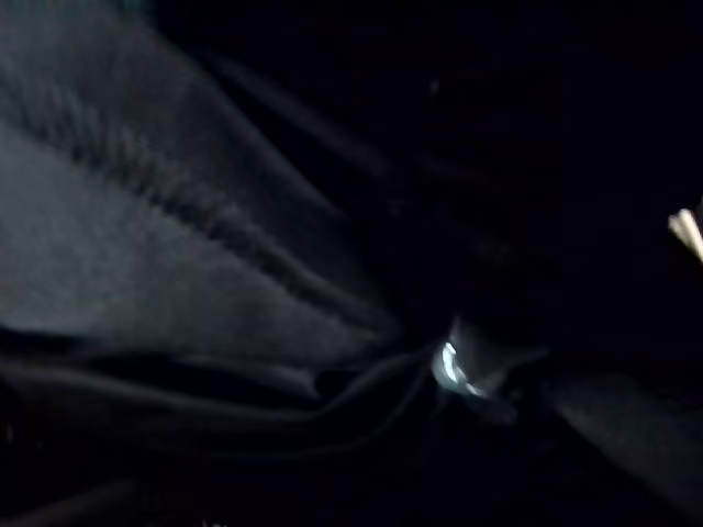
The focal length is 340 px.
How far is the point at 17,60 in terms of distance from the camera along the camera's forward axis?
6.4 centimetres

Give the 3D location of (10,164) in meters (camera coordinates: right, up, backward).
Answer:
(-0.063, 0.021, -0.061)

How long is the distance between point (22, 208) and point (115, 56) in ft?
0.105

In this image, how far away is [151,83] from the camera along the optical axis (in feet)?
0.210

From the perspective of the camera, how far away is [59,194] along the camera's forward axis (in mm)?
64

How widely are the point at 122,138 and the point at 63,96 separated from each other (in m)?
0.012

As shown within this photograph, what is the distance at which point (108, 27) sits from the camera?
61 millimetres

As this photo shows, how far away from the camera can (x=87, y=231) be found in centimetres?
6.4

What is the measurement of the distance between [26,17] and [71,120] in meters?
0.020

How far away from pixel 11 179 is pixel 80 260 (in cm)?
1.8

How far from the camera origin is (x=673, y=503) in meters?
0.059

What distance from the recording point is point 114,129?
2.56 inches

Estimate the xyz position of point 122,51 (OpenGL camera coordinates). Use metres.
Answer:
(-0.043, 0.042, -0.062)

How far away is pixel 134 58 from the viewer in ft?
0.205

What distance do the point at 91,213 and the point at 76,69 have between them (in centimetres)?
2.5

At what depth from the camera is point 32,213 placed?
0.062 metres

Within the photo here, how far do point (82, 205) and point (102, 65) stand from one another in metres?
0.026

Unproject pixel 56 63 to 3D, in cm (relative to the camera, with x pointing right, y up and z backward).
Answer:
(-5.3, 3.9, -6.0)
